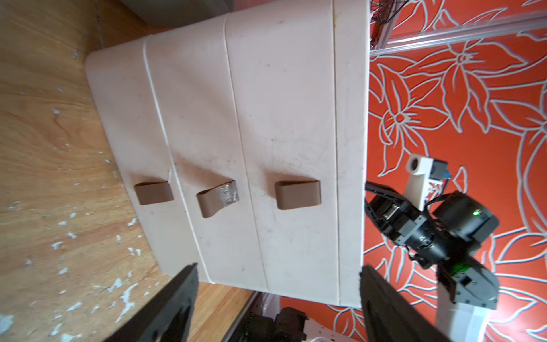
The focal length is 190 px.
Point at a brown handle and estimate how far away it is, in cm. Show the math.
Location: (297, 194)
Opposite edges: (275, 195), (320, 193)
Span in the image = sqrt((320 - 275)**2 + (195 - 193)**2) = 45 px
Actual span ~ 3.6 cm
Distance = focal length * actual span / span in the image = 190 * 3.6 / 45 = 15.2 cm
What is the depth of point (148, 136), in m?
0.184
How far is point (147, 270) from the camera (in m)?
0.240
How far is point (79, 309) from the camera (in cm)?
17.6
